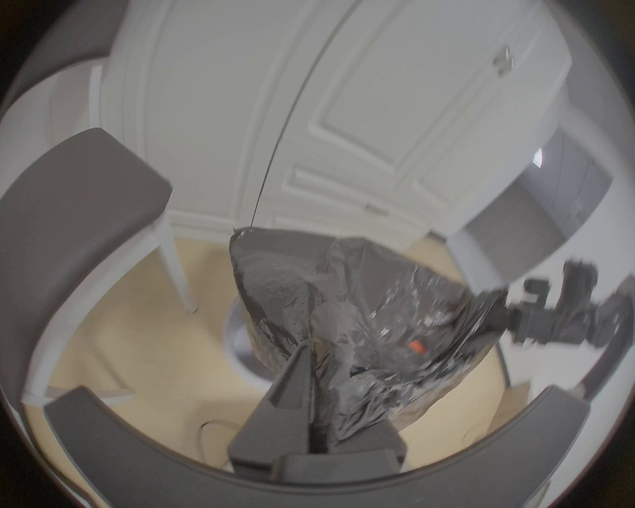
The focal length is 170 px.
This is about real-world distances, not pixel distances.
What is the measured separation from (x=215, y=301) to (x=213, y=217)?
27.4cm

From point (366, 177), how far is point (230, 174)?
1.280 ft

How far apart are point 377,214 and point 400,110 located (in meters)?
0.370

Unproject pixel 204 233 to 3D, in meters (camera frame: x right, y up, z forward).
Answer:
(-0.411, 0.076, 0.554)

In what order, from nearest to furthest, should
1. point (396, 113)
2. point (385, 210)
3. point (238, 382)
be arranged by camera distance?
point (396, 113)
point (238, 382)
point (385, 210)

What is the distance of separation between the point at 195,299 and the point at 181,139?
454 mm

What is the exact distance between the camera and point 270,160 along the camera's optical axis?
1.287 feet

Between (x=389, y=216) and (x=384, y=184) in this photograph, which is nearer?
(x=384, y=184)

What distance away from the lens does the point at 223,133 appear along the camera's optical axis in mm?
308

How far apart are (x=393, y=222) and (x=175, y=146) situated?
0.776 m

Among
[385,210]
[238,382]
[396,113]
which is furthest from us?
[385,210]

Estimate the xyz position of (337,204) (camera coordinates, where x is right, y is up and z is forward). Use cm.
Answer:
(7.1, 16.8, 55.9)

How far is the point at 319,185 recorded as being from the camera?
1.586ft

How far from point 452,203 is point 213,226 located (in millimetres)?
993

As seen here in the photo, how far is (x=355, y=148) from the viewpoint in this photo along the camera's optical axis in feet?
1.312

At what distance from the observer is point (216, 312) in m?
0.477

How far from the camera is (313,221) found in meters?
0.606

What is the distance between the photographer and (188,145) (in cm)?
30.2

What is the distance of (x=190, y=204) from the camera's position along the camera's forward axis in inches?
17.32

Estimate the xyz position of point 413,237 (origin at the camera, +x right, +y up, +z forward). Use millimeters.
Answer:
(503, 90, 813)

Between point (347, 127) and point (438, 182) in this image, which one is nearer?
point (347, 127)

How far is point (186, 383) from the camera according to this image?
31.9 centimetres

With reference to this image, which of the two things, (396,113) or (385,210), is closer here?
(396,113)
